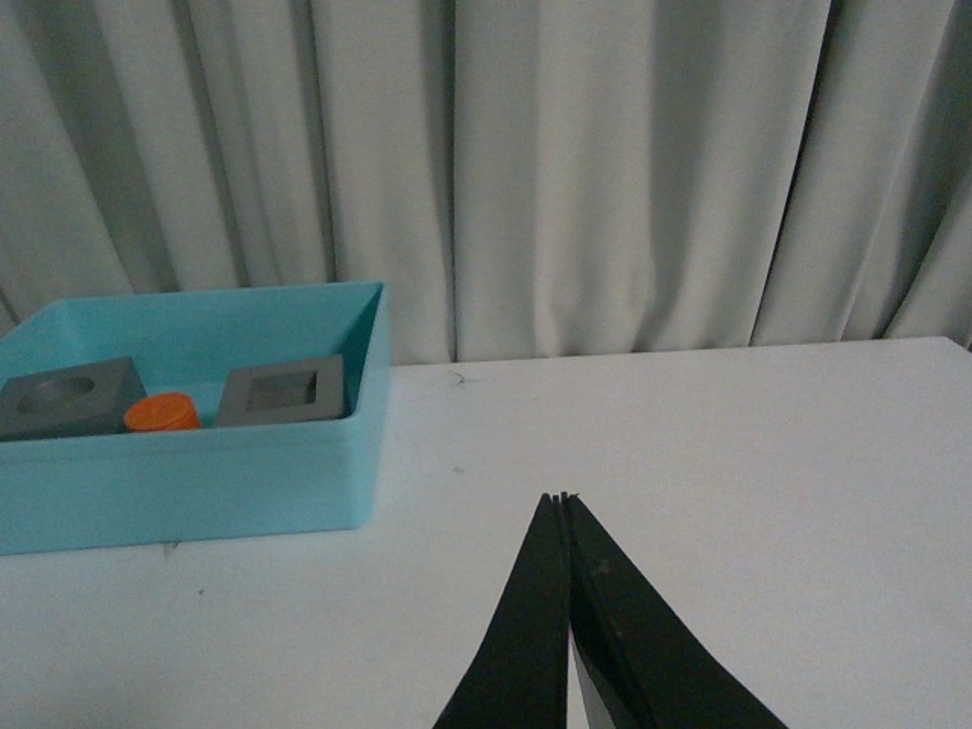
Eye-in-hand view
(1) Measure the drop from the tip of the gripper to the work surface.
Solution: The tool tip's height over the work surface is 26.1 cm.
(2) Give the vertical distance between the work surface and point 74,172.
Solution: Point 74,172 is 21.1 cm above the work surface.
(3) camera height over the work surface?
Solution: The camera is 33.3 cm above the work surface.
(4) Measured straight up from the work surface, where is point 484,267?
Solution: Measured up from the work surface, point 484,267 is at 11.1 cm.
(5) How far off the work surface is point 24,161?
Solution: Point 24,161 is 22.3 cm above the work surface.
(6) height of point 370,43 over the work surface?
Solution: Relative to the work surface, the height of point 370,43 is 30.7 cm.
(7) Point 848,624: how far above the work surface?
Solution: Measured up from the work surface, point 848,624 is at 0.0 cm.
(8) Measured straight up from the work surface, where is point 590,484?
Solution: Point 590,484 is 0.0 cm above the work surface.
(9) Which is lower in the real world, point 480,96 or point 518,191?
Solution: The one that's lower is point 518,191.
